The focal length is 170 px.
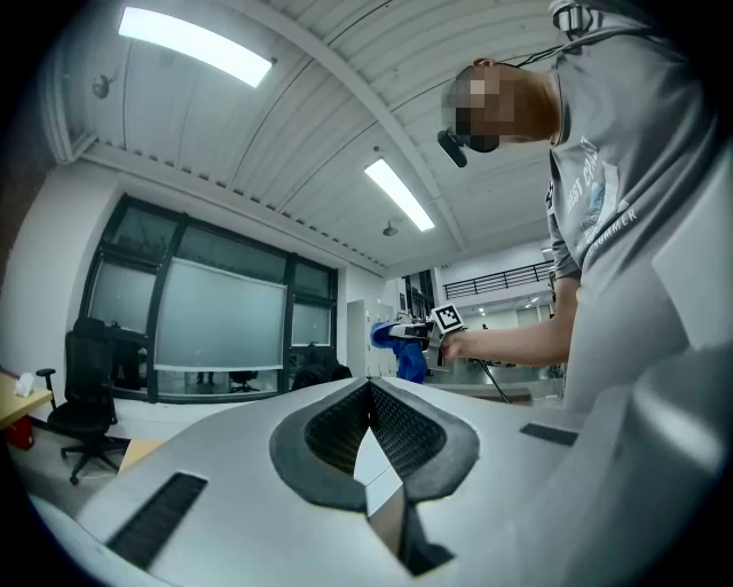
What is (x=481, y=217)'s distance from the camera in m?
2.333

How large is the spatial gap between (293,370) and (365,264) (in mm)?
2472

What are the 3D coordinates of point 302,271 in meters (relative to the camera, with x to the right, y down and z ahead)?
(-1.161, -0.395, 3.020)

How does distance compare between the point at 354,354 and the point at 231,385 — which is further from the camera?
the point at 354,354

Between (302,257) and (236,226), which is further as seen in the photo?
(302,257)

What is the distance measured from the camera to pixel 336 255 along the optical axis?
3066mm

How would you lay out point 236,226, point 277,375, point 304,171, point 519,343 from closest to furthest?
point 519,343 → point 304,171 → point 236,226 → point 277,375

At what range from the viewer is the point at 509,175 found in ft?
4.982

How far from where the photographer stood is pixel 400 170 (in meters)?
1.671

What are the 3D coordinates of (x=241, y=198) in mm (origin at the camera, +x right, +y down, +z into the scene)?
(-1643, -1229, 1804)

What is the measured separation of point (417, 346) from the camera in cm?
39.4

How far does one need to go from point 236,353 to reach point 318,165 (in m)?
2.494

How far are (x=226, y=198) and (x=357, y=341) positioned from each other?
9.097 feet

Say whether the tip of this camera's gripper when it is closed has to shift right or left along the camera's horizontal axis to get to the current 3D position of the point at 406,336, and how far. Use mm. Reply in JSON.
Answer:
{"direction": "right", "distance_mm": 86}

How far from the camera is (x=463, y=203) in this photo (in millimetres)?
2098

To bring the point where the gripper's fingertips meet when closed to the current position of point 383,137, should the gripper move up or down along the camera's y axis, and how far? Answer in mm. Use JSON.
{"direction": "up", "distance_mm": 1515}

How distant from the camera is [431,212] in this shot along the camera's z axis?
2338mm

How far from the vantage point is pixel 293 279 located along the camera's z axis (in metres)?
2.701

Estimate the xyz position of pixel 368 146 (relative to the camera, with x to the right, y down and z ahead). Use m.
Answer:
(0.013, -1.434, 1.392)

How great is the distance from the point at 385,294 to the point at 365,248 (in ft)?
4.240

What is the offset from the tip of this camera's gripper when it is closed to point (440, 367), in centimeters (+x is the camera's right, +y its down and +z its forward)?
(16.7, 12.5, 26.6)

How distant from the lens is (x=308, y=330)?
9.129 ft

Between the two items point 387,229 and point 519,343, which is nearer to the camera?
point 519,343

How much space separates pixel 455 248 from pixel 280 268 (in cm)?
329.3

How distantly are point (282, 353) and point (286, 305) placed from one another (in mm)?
730

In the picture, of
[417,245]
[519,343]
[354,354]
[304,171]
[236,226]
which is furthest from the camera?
[417,245]

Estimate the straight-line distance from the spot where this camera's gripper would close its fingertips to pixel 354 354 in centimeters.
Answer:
282.9
